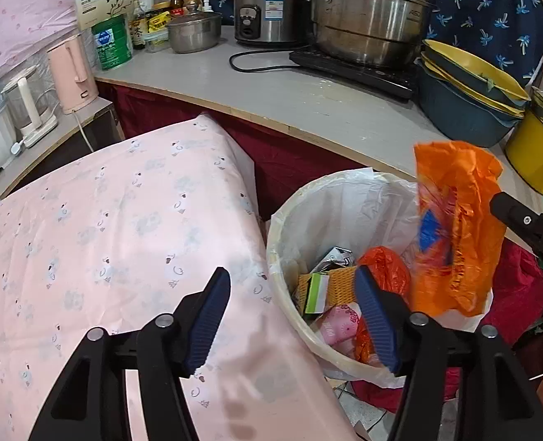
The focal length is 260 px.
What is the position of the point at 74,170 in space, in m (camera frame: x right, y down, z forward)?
(-0.368, -0.084, 0.361)

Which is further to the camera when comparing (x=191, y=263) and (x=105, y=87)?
(x=105, y=87)

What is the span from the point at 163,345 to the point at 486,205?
197mm

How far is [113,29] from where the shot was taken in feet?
1.748

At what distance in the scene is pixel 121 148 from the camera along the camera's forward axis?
15.12 inches

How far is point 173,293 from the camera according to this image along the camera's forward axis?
23.6 centimetres

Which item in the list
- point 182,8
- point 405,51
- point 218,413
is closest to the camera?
point 218,413

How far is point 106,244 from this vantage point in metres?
0.271

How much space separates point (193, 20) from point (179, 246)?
0.676 m

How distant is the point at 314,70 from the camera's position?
0.500m

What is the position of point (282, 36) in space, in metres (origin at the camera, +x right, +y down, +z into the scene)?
(0.022, -0.511, 0.574)

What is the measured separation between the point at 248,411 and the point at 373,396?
2.422 ft

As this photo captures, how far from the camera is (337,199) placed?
0.329m

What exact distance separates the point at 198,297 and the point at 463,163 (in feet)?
0.597

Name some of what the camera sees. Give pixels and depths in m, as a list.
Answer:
- round bin (286,300): 0.211 m
- wrapper (455,224): 0.145 m

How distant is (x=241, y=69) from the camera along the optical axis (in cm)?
49.3

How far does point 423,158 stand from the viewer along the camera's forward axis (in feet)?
0.532

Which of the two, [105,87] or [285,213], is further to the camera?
[105,87]
